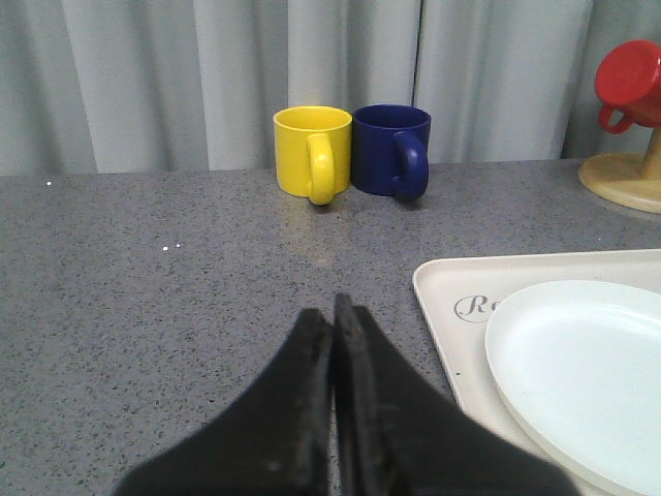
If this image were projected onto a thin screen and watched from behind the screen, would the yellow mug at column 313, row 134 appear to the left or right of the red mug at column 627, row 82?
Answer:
right
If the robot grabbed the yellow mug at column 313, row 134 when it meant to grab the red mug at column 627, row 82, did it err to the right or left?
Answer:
left
